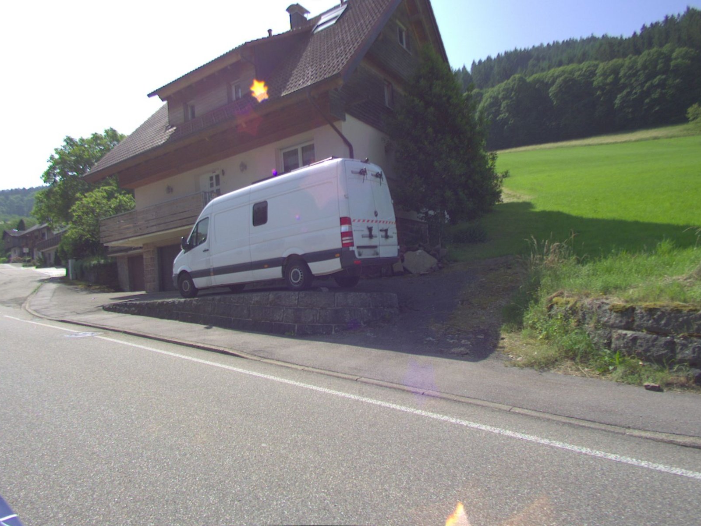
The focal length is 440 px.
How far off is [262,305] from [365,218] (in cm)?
287

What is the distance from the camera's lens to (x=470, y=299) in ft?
30.6

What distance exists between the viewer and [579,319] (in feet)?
20.8

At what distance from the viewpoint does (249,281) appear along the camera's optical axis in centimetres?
1023

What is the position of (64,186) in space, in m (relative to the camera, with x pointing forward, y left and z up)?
(33.00, 22.60, 5.84)

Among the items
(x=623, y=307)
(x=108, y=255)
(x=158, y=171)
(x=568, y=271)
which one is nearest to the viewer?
(x=623, y=307)

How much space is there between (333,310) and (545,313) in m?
3.76

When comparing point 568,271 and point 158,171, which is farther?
point 158,171

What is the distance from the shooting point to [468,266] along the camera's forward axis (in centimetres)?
1217

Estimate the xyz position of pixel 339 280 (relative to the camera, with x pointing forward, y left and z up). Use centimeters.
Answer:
(1051, 27, -41)

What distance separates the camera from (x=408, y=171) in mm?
14670

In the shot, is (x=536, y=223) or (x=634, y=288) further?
(x=536, y=223)

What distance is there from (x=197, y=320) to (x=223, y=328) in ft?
3.66

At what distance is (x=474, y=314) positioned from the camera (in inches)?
335

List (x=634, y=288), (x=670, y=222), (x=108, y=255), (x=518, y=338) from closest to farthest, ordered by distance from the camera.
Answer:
(x=634, y=288) → (x=518, y=338) → (x=670, y=222) → (x=108, y=255)

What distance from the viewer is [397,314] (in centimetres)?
913

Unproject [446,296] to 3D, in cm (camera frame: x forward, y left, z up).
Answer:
(982, -211, -72)

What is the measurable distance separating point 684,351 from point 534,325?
86.1 inches

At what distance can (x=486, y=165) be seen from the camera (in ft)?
49.1

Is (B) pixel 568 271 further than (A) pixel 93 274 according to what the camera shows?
No

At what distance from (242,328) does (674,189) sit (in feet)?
64.0

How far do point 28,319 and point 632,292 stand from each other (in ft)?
55.1

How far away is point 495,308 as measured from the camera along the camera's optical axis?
8627 millimetres
